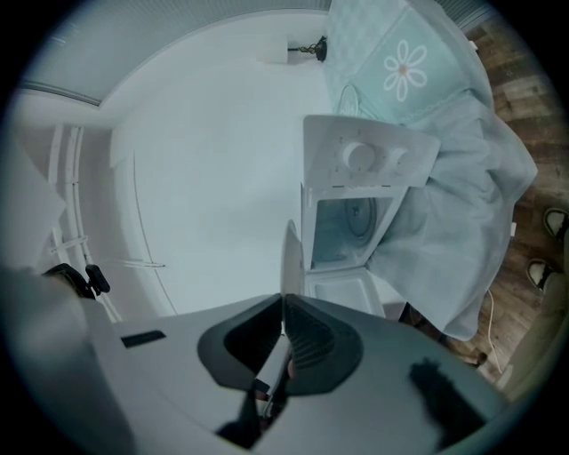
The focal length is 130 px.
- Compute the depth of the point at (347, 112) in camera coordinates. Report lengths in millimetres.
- 402 millimetres
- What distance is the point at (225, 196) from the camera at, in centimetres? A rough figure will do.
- 67 centimetres
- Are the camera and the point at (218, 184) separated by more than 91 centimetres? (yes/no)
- no
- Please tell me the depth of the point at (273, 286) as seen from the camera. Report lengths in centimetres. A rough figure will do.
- 77 centimetres
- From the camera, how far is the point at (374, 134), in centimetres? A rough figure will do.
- 13 centimetres
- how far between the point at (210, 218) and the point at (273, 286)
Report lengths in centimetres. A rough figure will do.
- 54 centimetres
